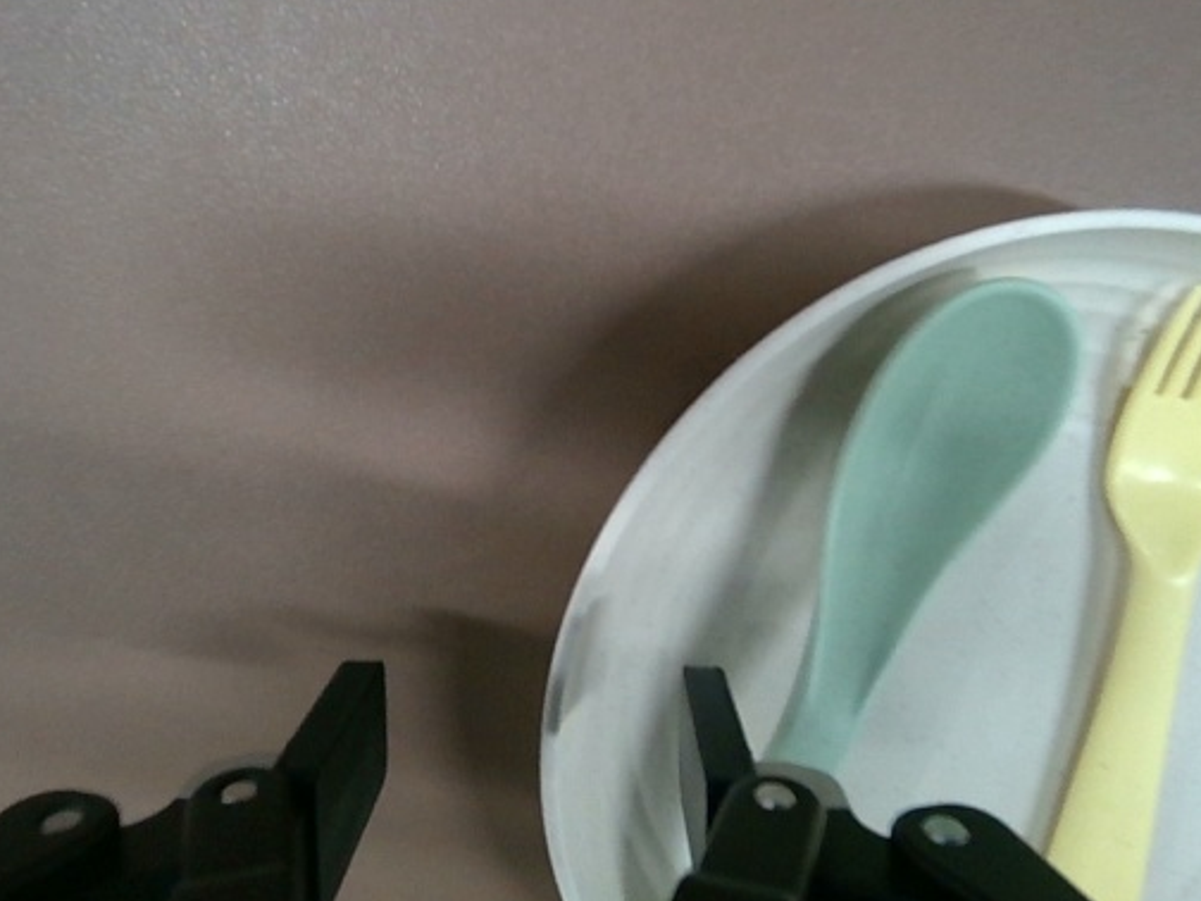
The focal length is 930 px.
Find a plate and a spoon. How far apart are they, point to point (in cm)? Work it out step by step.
Plate: at (620, 592), depth ≈ 17.6 cm
Spoon: at (928, 463), depth ≈ 17.4 cm
Gap across the image ≈ 6.3 cm
Depth gap = 17.6 - 17.4 = 0.2 cm
Straight-line distance = √(gap across the image² + depth gap²) = √(6.3² + 0.2²) = 6.3 cm
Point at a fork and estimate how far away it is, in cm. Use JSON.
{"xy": [1168, 578], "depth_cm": 18.9}
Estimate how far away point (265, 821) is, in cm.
11.0
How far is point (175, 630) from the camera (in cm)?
18.0
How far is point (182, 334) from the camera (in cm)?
16.8
